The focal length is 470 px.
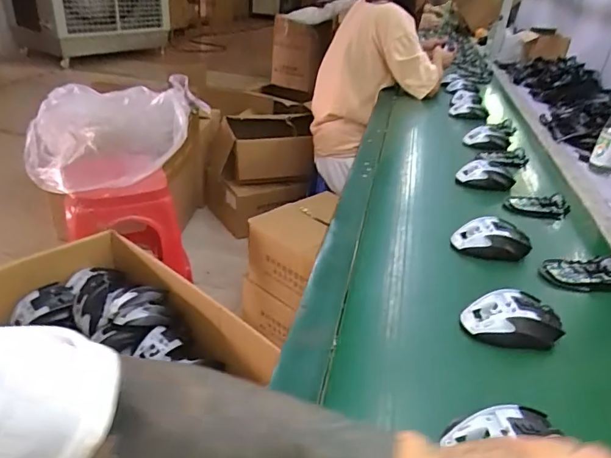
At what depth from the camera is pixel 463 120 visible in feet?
4.756

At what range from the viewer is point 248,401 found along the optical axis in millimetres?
332

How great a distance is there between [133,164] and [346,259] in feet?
3.236

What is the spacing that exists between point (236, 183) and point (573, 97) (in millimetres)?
1356

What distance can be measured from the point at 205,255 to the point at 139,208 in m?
0.542

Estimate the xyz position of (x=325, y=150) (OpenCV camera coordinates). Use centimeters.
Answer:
(7.4, -29.6, 176.5)

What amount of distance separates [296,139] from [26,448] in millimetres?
1824

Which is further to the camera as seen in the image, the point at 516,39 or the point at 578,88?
the point at 516,39

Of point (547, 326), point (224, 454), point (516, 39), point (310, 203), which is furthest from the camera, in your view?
point (516, 39)

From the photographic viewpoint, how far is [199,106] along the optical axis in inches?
77.38

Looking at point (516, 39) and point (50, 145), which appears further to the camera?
point (516, 39)

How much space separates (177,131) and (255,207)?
1.954 feet

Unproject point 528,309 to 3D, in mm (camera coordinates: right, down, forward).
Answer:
(262, 95, 552)

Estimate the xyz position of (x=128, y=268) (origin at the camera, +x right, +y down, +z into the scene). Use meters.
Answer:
(-0.369, 0.083, 0.984)

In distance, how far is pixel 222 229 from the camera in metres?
2.148

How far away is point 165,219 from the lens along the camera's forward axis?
1501 mm

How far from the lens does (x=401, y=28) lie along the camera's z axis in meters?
1.654

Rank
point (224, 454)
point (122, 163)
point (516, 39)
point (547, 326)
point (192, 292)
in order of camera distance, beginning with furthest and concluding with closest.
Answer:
point (516, 39)
point (122, 163)
point (192, 292)
point (547, 326)
point (224, 454)

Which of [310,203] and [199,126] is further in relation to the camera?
[199,126]

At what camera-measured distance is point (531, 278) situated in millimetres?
713

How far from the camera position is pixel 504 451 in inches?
12.28

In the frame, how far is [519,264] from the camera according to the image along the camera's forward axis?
715 millimetres

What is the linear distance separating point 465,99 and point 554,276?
889 mm
